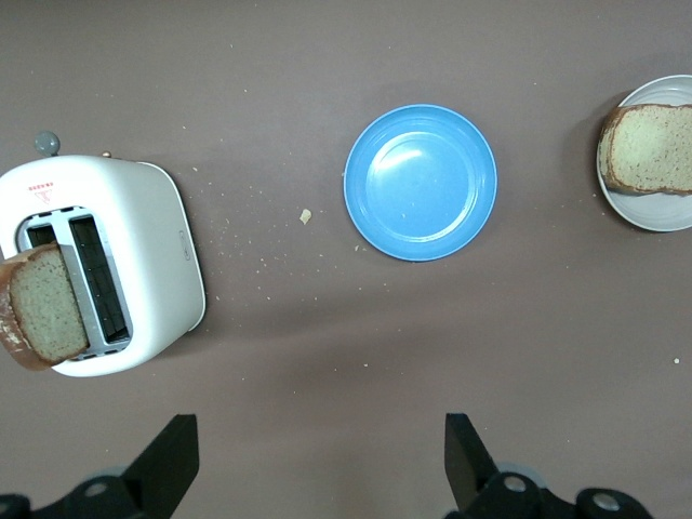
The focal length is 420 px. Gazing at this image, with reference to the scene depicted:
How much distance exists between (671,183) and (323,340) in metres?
0.504

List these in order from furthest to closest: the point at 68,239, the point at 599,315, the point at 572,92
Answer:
the point at 599,315
the point at 572,92
the point at 68,239

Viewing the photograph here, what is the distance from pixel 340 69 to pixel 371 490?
59.9 cm

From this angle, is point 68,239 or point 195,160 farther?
point 195,160

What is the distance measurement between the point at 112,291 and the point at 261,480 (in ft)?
1.209

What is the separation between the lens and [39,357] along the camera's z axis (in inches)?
14.15

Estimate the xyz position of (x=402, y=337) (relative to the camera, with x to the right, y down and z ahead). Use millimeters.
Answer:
(75, 104, 592)

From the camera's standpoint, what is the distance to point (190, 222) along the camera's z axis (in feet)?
1.845

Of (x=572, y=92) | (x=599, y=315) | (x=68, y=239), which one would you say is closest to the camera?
(x=68, y=239)

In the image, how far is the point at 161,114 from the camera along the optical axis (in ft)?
1.777

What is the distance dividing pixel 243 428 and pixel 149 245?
316 mm

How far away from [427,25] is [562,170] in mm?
261

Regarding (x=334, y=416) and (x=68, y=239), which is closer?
(x=68, y=239)

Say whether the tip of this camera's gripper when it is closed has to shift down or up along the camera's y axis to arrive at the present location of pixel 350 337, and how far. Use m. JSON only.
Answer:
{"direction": "down", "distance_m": 0.042}

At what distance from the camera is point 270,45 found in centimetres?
53.2

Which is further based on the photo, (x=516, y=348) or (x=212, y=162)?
(x=516, y=348)

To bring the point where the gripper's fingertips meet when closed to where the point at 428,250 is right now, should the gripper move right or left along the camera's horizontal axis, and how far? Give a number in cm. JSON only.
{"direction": "right", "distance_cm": 11.6}

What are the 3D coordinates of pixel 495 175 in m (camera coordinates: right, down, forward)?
(0.189, -0.114, 0.541)

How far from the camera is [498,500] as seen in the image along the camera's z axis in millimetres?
97

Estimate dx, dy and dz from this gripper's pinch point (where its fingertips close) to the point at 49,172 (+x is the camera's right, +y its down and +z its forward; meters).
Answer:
(-0.274, -0.149, 0.229)

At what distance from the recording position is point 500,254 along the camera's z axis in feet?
1.895

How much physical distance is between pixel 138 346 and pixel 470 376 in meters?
0.435

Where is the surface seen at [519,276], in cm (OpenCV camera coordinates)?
(23.7, 1.7, 58.2)

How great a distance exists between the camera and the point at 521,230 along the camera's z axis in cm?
57.4

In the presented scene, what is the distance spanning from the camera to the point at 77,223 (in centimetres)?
41.1

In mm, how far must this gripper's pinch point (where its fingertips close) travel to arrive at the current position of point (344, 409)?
466

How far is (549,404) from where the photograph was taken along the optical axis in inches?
24.03
